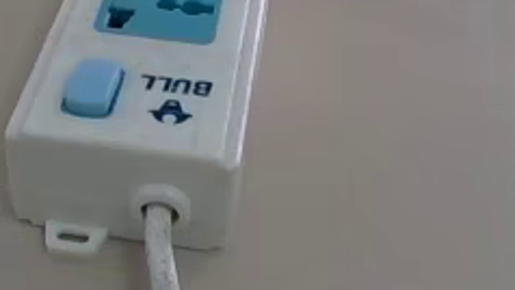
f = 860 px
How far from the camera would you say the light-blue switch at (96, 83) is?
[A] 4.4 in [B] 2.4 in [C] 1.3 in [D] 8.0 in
[D] 8.0 in
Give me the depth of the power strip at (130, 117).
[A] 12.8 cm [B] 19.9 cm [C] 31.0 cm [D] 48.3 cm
[B] 19.9 cm
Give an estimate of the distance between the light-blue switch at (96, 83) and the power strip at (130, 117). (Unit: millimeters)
12 mm
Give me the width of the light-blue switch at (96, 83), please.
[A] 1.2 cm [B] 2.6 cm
[A] 1.2 cm
